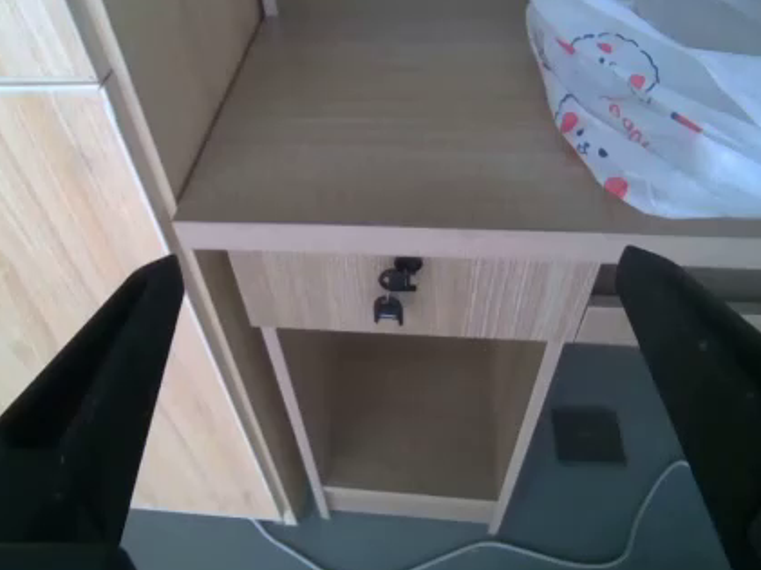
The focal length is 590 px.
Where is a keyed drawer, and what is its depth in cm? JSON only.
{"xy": [483, 297], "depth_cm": 49.1}
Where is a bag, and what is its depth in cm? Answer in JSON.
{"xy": [732, 76], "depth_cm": 34.4}
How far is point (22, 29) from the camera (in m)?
0.336
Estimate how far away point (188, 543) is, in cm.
96.2
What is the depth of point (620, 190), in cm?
41.7
